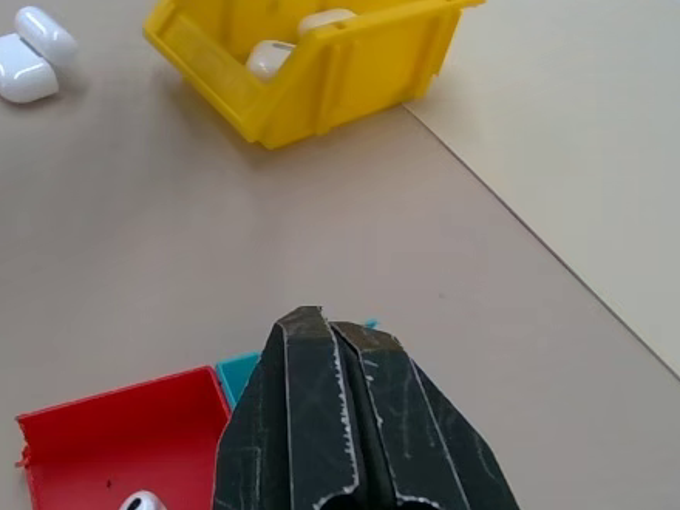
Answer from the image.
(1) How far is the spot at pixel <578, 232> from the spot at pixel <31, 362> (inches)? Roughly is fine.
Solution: approx. 12 inches
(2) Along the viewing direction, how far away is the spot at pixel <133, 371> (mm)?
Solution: approx. 255 millimetres
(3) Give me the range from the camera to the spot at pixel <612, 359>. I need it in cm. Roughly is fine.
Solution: approx. 32 centimetres
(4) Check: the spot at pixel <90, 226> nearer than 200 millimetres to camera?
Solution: no
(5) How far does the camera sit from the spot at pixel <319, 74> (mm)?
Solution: approx. 338 millimetres
